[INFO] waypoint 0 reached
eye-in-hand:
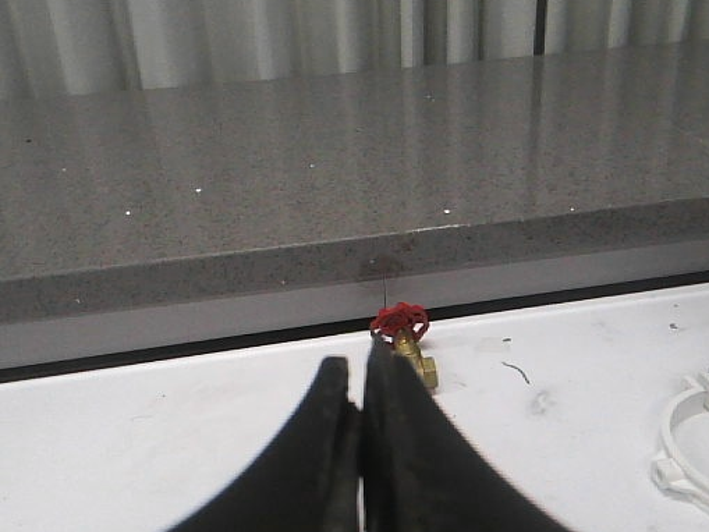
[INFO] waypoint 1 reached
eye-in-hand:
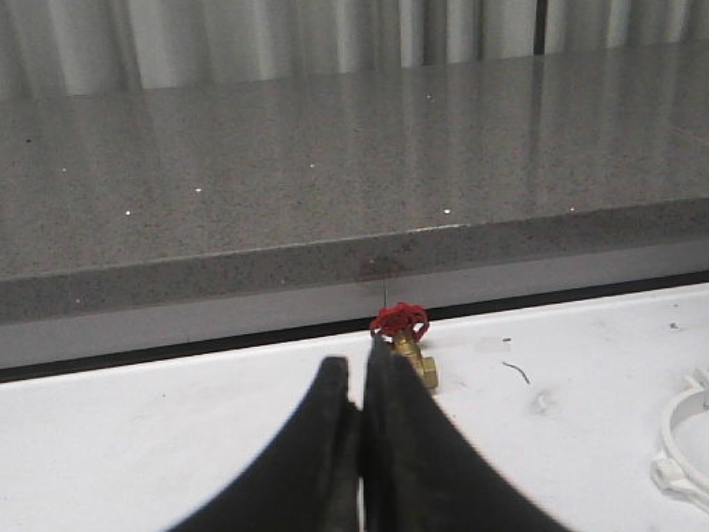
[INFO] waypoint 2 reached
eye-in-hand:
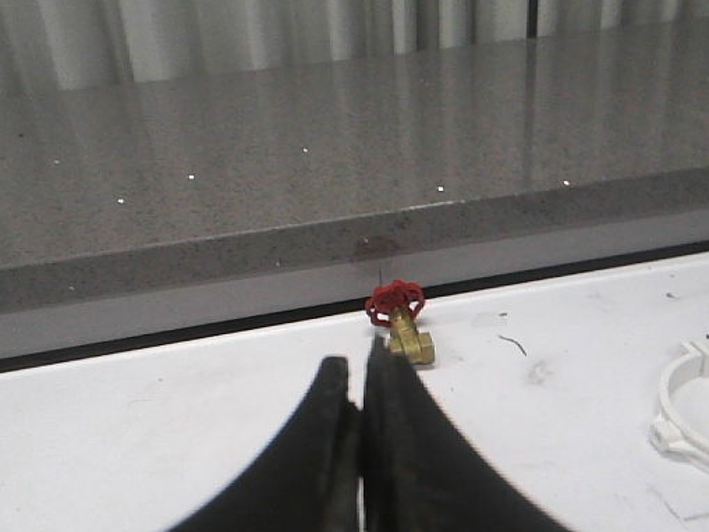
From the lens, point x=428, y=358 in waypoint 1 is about 545 mm away.
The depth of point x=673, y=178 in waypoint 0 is 652 mm.
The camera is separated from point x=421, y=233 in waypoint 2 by 599 mm.
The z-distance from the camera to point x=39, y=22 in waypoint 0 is 1085 mm.
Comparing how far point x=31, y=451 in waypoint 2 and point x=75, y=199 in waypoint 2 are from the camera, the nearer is point x=31, y=451 in waypoint 2.
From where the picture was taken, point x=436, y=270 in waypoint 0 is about 613 mm away.
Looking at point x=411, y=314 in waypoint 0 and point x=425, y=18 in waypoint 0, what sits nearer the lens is point x=411, y=314 in waypoint 0.
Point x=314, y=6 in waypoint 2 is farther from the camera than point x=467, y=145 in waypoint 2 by 433 mm.
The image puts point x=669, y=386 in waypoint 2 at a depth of 477 mm.
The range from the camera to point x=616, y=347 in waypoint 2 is 543 mm.
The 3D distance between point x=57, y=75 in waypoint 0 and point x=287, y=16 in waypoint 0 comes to 388 mm.
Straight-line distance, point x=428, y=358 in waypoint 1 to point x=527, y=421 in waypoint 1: 89 mm.
